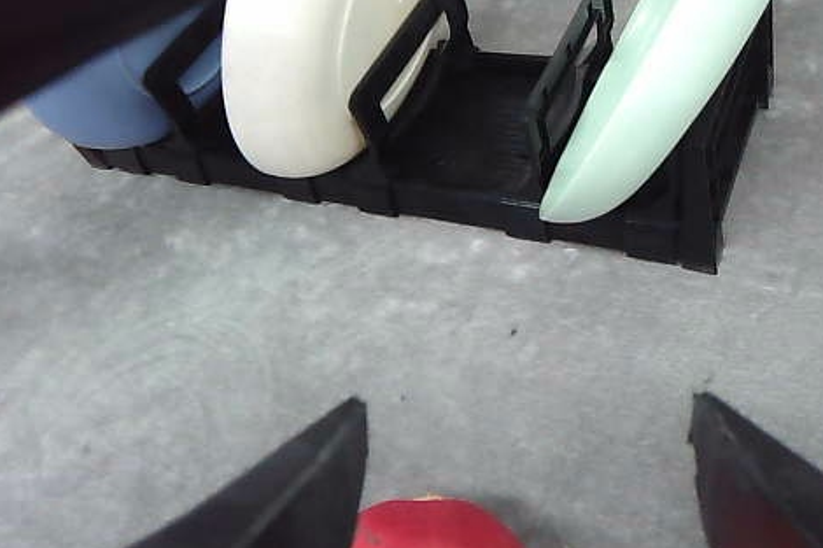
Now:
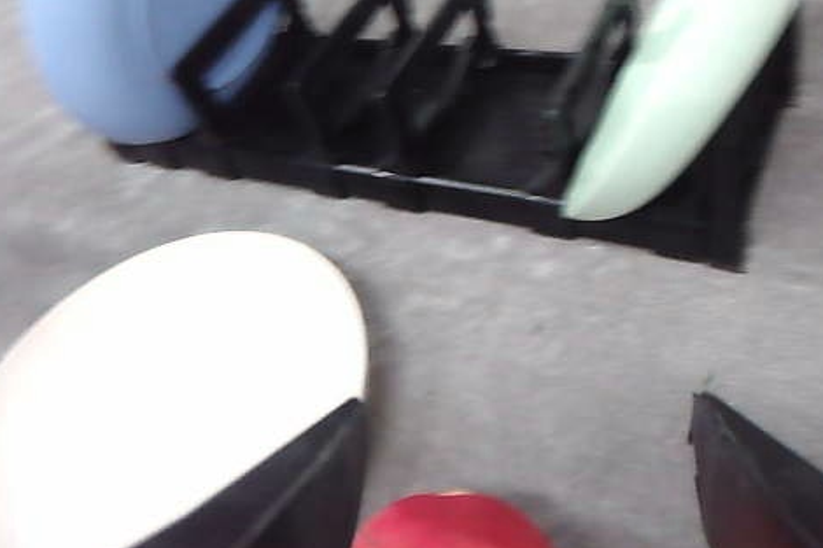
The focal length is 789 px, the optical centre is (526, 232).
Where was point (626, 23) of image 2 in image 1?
[597, 26]
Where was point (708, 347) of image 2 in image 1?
[681, 348]
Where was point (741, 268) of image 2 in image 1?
[714, 269]
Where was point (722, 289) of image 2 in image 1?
[695, 290]
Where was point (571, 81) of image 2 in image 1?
[545, 84]
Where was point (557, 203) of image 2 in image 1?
[531, 206]
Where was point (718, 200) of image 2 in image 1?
[690, 202]
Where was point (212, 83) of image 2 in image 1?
[185, 87]
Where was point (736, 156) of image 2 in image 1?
[707, 158]
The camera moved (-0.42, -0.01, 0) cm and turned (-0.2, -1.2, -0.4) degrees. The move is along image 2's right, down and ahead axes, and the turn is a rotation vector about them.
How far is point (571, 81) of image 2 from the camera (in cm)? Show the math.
Same point in image 1: (545, 84)
Lens distortion: small
Without the rotation = (545, 84) rotated by (0.2, 1.2, 0.4) degrees = (563, 81)
Disparity in x = 563 - 571 = -8 px, too small to triangulate
Depth ≈ 34.2 cm
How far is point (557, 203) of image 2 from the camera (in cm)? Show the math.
Same point in image 1: (531, 206)
Lens distortion: small
Without the rotation = (531, 206) rotated by (0.2, 1.2, 0.4) degrees = (548, 203)
Disparity in x = 548 - 557 = -9 px, too small to triangulate
Depth ≈ 37.1 cm
